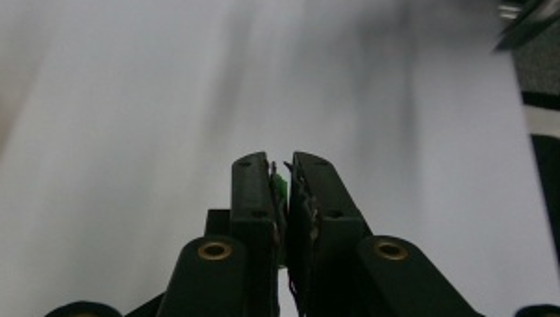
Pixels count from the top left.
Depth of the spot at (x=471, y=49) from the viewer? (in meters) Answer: about 0.296 m
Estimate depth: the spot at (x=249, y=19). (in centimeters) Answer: about 28.6 cm
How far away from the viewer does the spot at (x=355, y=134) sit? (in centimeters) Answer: about 25.1 cm
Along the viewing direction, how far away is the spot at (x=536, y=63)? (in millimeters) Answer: about 1130 mm
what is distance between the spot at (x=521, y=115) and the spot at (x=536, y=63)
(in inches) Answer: about 40.3 in
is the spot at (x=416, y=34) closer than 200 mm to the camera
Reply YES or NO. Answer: NO
